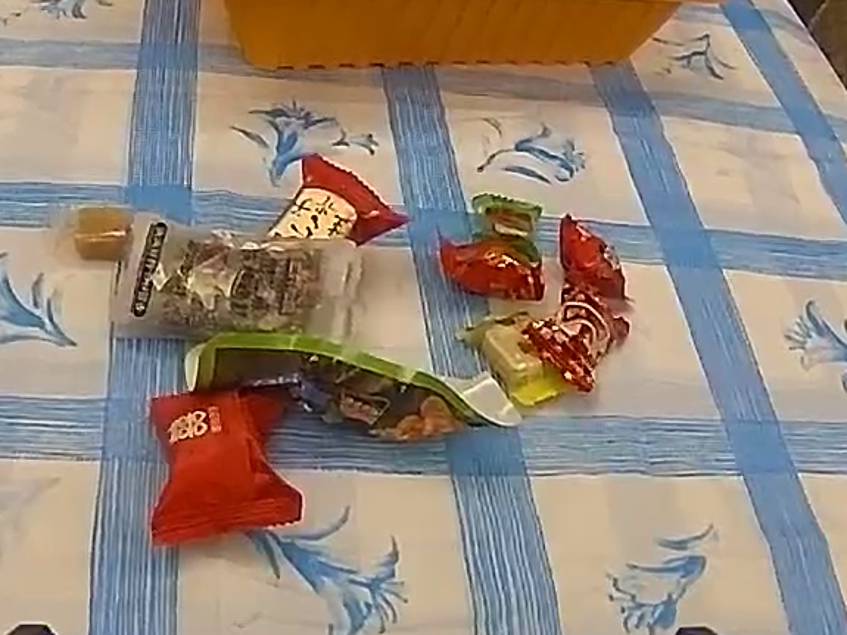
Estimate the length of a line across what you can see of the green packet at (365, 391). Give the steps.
Real size ≈ 11.4 cm
Opposite edges: (190, 352), (517, 425)
Apparent size = √((517 − 190)² + (425 − 352)²) = 335 px
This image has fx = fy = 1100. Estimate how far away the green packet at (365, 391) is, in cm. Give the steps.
Distance = focal length × real size / apparent size = 1100 × 11.4 / 335 = 37.4 cm
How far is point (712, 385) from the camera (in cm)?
43.5
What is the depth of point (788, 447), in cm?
42.1
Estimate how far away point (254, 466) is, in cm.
34.4
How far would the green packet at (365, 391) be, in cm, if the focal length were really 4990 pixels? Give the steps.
Distance = focal length × real size / apparent size = 4990 × 11.4 / 335 = 169.8 cm
